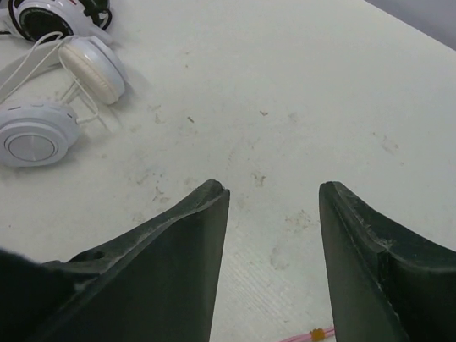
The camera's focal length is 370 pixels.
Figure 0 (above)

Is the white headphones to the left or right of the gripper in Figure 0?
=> left
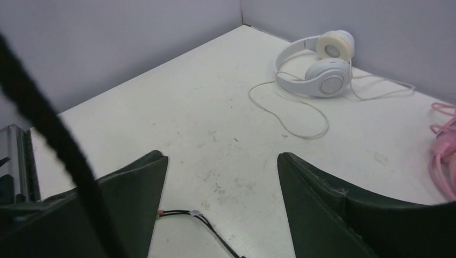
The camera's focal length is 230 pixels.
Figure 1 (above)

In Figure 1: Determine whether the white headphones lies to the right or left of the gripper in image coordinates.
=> right
